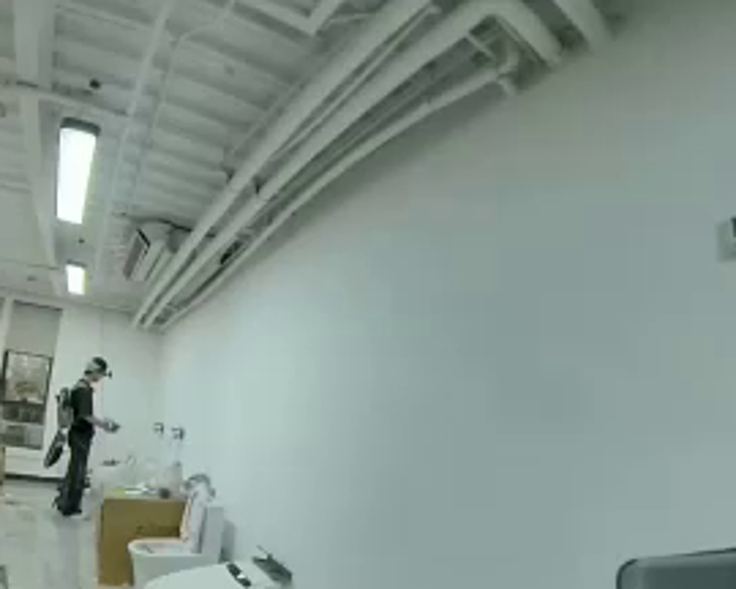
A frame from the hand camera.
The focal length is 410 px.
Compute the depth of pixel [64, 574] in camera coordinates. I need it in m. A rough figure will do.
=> 1.88 m
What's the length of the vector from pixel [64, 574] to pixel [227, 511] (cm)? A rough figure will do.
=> 128 cm
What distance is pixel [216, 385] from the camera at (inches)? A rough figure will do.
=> 117 in
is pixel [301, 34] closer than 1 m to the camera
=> no
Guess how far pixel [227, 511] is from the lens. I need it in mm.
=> 2301 mm
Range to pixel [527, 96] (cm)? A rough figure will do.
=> 142 cm
